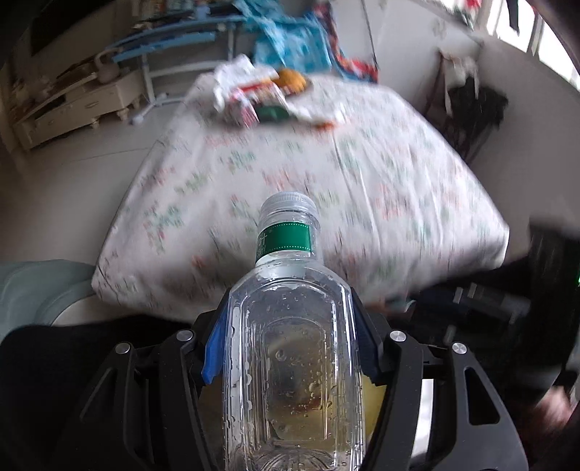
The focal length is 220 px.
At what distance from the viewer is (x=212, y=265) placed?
165mm

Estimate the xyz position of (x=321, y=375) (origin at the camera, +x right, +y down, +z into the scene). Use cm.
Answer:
(1.2, 5.1, 7.0)

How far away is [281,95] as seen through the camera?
0.254 m

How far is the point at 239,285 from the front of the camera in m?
0.097

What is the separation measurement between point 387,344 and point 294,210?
88 mm

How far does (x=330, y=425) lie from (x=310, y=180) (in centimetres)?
21.4

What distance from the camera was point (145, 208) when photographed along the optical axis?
0.595 feet

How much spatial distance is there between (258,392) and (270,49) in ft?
4.091

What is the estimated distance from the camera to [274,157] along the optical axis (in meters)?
0.245

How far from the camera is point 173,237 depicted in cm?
16.7

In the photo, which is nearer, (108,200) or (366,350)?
(366,350)

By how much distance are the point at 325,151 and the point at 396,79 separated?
137.4 cm

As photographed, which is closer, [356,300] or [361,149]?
[356,300]

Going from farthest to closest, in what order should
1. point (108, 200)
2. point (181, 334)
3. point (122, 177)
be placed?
1. point (122, 177)
2. point (108, 200)
3. point (181, 334)

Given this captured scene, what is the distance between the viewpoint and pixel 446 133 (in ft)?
3.638

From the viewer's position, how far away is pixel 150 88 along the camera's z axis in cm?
104.6

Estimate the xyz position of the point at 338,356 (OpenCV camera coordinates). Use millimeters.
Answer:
(19, 45, 74)

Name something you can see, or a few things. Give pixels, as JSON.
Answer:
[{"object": "clear bottle", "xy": [293, 362]}]
